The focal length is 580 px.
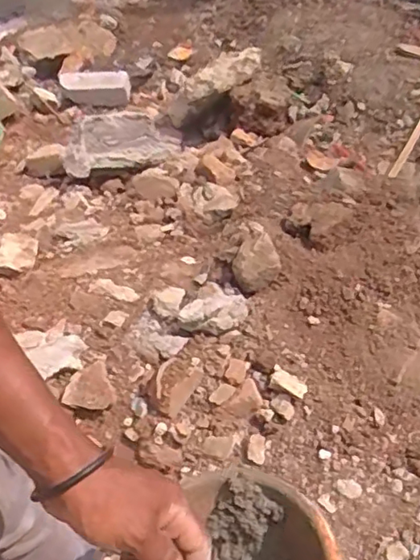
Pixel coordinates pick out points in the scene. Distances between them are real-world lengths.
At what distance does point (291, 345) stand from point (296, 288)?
0.325ft

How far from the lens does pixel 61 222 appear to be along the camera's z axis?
3.885ft

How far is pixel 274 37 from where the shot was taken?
5.426 feet

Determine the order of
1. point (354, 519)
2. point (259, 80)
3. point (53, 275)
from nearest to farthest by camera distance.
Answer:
point (354, 519) → point (53, 275) → point (259, 80)

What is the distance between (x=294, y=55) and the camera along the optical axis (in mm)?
1563

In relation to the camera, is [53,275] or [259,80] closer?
[53,275]

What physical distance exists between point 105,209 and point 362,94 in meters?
0.704

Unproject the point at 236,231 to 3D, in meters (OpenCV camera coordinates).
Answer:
(0.049, -0.086, 1.055)

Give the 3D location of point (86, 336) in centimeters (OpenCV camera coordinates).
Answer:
(-20.2, 9.4, 96.0)

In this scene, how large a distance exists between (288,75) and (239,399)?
957mm

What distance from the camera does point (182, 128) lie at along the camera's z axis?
1.559m

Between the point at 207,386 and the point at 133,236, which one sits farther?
the point at 133,236

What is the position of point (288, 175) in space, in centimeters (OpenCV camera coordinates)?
(16.9, -22.1, 123.9)

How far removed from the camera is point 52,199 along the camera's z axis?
1307mm

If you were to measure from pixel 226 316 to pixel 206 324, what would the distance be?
35mm

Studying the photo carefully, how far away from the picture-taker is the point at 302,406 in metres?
0.911

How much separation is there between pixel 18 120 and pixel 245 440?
46.67 inches

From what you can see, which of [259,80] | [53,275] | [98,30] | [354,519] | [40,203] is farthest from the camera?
[98,30]

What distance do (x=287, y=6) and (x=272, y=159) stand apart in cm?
63.8

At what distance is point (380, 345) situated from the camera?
0.950 metres

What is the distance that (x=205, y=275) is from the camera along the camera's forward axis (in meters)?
1.002

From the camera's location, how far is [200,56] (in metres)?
1.737

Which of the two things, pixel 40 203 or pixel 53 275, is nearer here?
pixel 53 275
